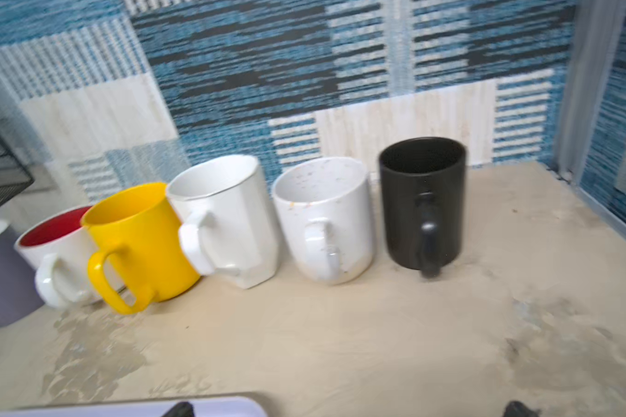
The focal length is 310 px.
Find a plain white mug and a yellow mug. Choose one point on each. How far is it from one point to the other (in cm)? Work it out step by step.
Plain white mug: at (227, 212), depth: about 26.4 cm
Yellow mug: at (140, 241), depth: about 28.8 cm
Gap across the image: about 9.3 cm
Depth gap = 28.8 - 26.4 = 2.4 cm
Distance = sqrt(gap across the image^2 + depth gap^2) = sqrt(9.3^2 + 2.4^2) = 9.6 cm
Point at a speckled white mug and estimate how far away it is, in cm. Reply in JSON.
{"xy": [323, 216], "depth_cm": 25.2}
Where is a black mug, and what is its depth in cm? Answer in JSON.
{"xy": [421, 202], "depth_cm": 25.6}
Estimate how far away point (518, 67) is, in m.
0.410
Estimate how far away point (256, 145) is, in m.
0.479
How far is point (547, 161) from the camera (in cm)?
46.9
